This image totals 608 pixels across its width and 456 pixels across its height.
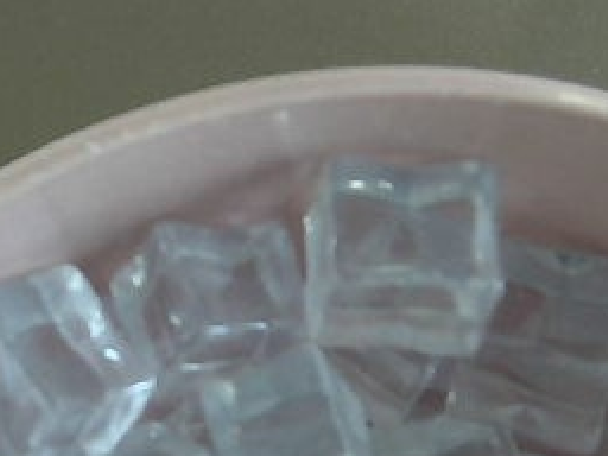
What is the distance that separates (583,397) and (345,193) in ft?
0.156

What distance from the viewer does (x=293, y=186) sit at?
0.160 metres

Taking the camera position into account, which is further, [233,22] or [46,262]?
[233,22]

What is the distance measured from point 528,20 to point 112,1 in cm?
9.1

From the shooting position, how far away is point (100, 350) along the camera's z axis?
158 mm

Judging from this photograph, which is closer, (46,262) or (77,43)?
(46,262)

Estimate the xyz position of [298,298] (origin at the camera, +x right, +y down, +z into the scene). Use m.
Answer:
(-0.001, 0.010, 0.164)

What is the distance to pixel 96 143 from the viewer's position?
0.144m

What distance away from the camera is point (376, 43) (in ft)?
0.807

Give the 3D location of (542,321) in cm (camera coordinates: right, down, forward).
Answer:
(3.5, 1.4, 17.2)

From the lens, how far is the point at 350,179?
16.1cm

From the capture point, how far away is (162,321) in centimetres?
16.2

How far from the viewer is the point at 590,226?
0.170 m

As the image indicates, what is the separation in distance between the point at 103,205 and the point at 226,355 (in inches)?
1.18

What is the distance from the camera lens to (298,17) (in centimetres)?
24.4

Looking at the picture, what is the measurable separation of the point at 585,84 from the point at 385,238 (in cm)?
10.6

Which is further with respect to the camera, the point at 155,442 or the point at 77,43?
the point at 77,43

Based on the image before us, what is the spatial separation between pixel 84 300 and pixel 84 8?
9.7 centimetres

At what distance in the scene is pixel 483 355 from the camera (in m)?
0.171

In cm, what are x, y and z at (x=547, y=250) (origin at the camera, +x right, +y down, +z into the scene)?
(3.6, 0.4, 17.3)

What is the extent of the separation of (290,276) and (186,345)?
19 mm
